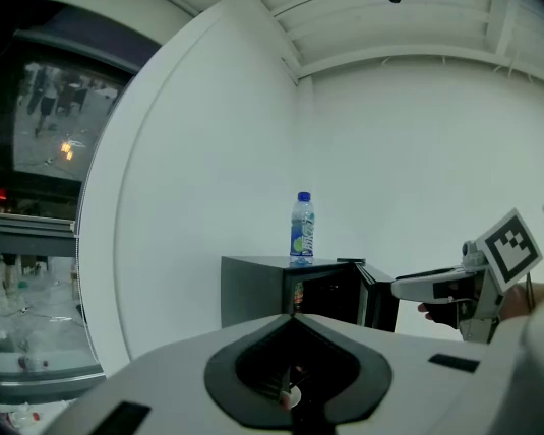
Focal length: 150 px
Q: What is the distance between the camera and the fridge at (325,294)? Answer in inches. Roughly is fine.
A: It's 20 in away.
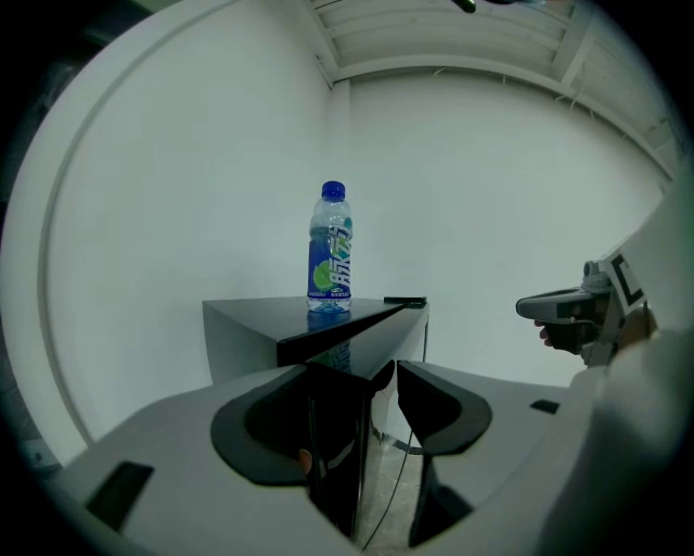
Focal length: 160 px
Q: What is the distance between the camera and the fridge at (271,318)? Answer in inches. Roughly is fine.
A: It's 6 in away.
